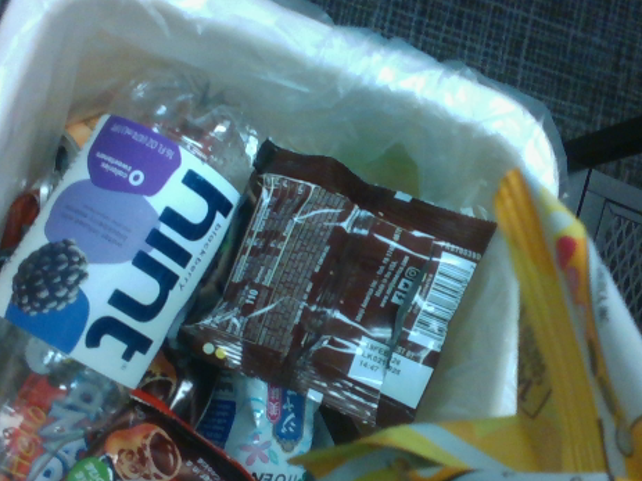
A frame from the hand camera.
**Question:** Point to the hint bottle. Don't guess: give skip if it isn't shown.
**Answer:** (110, 252)

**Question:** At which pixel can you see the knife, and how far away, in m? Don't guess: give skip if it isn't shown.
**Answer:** skip

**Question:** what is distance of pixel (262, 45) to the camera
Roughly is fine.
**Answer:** 0.31 m

